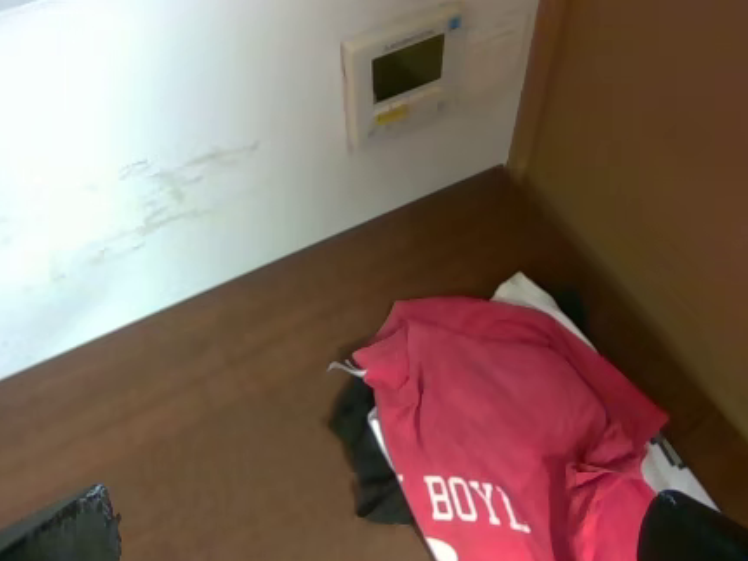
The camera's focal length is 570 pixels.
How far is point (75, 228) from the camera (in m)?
0.522
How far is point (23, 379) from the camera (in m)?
0.632
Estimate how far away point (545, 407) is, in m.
0.579
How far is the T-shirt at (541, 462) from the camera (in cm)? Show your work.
Real size ≈ 23.8 cm
Edges: (393, 462), (639, 462)
Apparent size = 639 - 393 = 246 px
Depth = focal length · real size / apparent size = 570 · 23.8 / 246 = 55.1 cm
